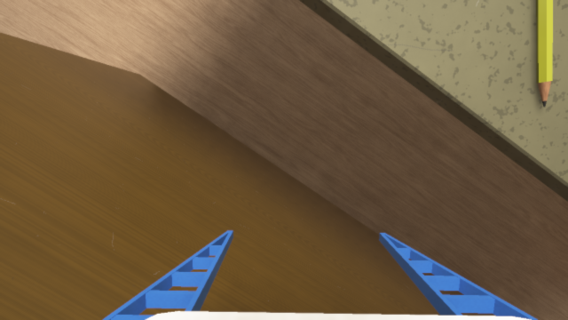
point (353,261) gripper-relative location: 12.9 centimetres right; 20.9 centimetres down; 35.1 centimetres forward.
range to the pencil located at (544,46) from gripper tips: 23.9 centimetres.
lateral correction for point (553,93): Right.
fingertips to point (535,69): 23.6 centimetres.
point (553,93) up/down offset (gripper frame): 9.2 centimetres up.
